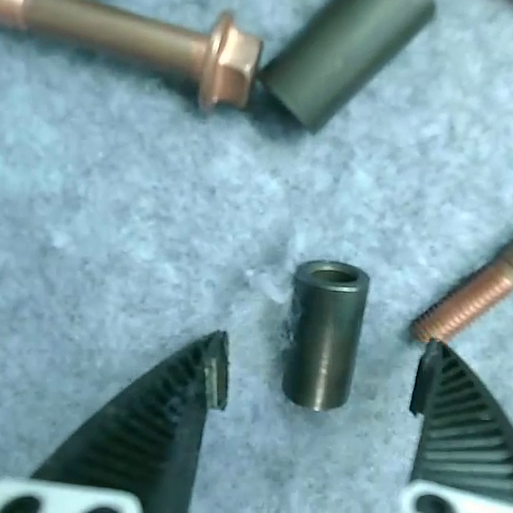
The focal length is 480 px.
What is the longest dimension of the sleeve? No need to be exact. 4 centimetres
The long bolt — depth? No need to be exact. 10 centimetres
